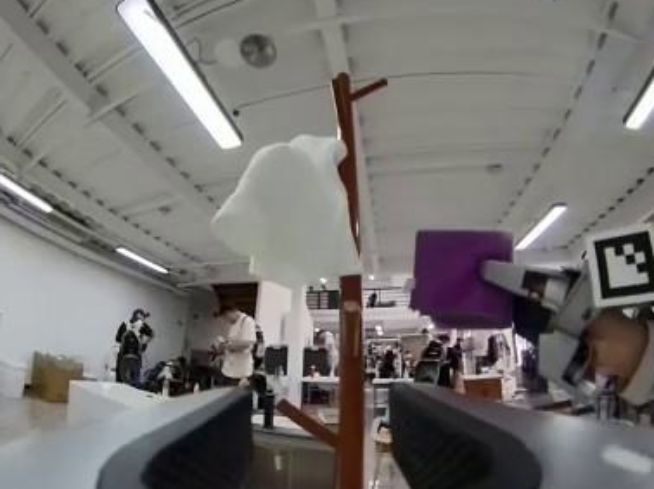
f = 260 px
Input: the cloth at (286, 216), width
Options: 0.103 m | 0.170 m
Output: 0.170 m
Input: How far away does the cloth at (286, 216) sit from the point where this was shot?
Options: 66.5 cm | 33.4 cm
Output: 33.4 cm
